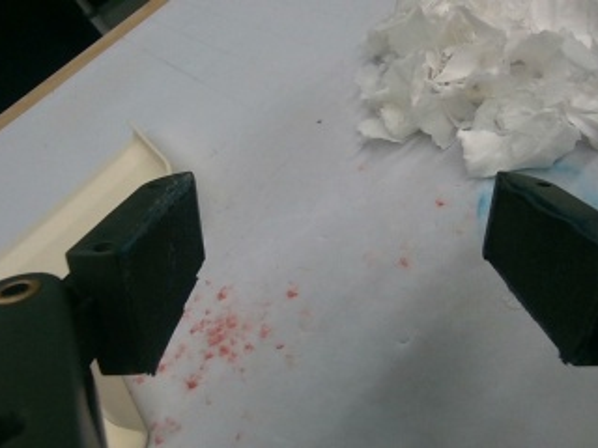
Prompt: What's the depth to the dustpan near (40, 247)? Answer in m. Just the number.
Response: 0.238

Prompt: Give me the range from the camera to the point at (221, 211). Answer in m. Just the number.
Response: 0.200

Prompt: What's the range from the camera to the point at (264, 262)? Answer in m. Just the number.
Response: 0.173

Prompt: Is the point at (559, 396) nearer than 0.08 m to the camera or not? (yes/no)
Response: No.

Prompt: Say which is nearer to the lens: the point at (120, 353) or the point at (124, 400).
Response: point at (120, 353)

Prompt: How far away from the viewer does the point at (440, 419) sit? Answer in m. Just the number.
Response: 0.117

